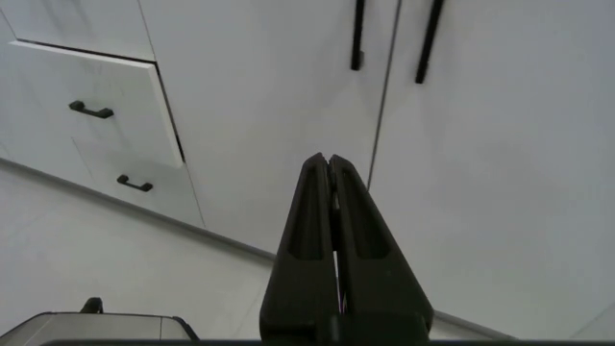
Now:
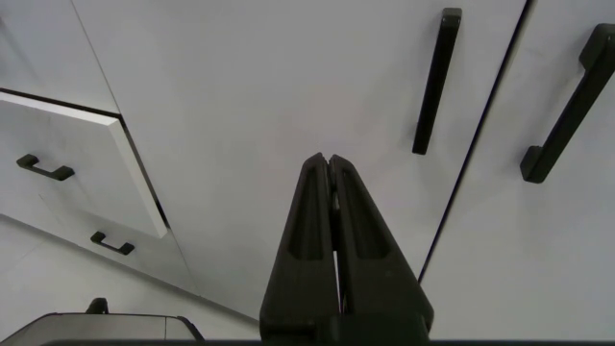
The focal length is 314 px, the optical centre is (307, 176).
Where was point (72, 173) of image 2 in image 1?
[111, 114]
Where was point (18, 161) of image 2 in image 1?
[70, 105]
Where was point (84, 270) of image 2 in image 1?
[103, 217]
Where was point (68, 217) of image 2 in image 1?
[97, 162]
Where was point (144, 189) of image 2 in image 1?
[169, 123]
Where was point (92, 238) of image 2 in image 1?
[117, 180]
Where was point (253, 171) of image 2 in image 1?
[251, 99]
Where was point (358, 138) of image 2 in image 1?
[320, 66]
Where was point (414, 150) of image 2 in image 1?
[352, 67]
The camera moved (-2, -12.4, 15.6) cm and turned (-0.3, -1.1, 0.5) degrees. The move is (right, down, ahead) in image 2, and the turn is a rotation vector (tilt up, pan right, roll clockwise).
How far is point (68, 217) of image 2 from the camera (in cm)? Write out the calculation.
Same point in image 1: (97, 162)
Lens distortion: small
With the camera's turn undone = (97, 162) rotated by (0.3, 1.1, -0.5) degrees = (105, 162)
Shift in y = 162 - 217 = -55 px
Pixels from centre = 162 - 176 = -14 px
Depth = (focal length · move down - pixels from centre · move ahead) / shift = (314 · (-12.4) - (-14) · 15.6) / (-55) = (-3893.6 - (-218.4)) / (-55) = -3675.2 / (-55) = 66.8 cm
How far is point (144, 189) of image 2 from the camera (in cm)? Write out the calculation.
Same point in image 1: (169, 123)
Lens distortion: small
With the camera's turn undone = (169, 123) rotated by (0.3, 1.1, -0.5) degrees = (176, 123)
Shift in y = 123 - 189 = -66 px
Pixels from centre = 123 - 176 = -53 px
Depth = (focal length · move down - pixels from centre · move ahead) / shift = (314 · (-12.4) - (-53) · 15.6) / (-66) = (-3893.6 - (-826.8)) / (-66) = -3066.8 / (-66) = 46.5 cm
